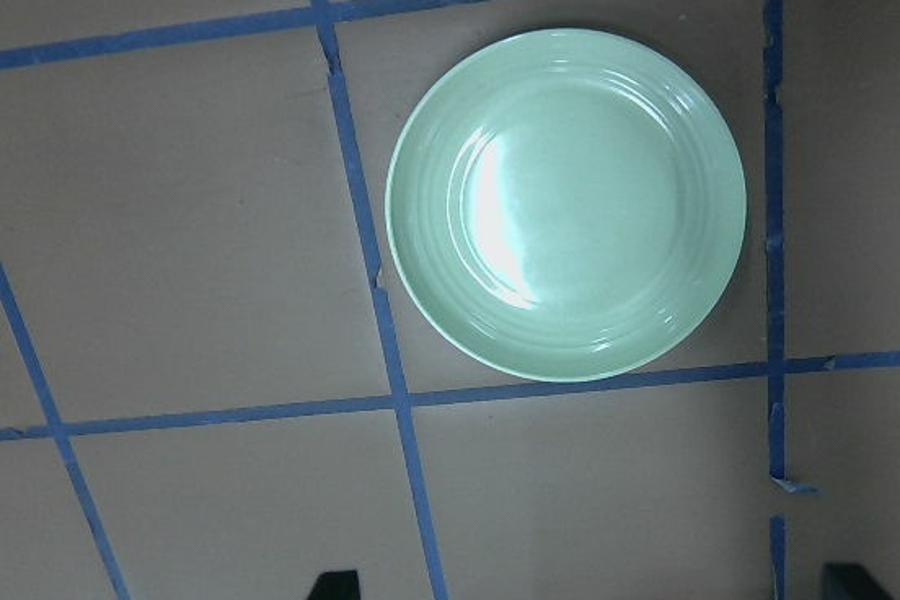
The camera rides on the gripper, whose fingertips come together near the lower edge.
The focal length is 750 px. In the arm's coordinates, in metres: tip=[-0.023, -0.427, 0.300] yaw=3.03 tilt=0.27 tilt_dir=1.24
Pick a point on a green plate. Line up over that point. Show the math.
Green plate: pixel (568, 202)
Spot straight below the gripper: (577, 227)
Gap right in the picture ≈ -0.007 m
Gap up in the picture ≈ 0.014 m
Picture right, in the arm's axes = (cos(yaw), sin(yaw)) = (cos(3.03), sin(3.03)) = (-0.994, 0.111)
Picture up, in the arm's axes = (-sin(yaw), cos(yaw)) = (-0.111, -0.994)
Move = gap right × picture right + gap up × picture up = -0.007 × (-0.994, 0.111) + 0.014 × (-0.111, -0.994) = (0.005, -0.015) m
Target = tip + move = (-0.023, -0.427) + (0.005, -0.015) = (-0.018, -0.442) m
Length of the move = √(0.005² + (-0.015)²) = 0.016 m
Lined up to begin with (within 0.02 m)? 0.016 < 0.02, so yes
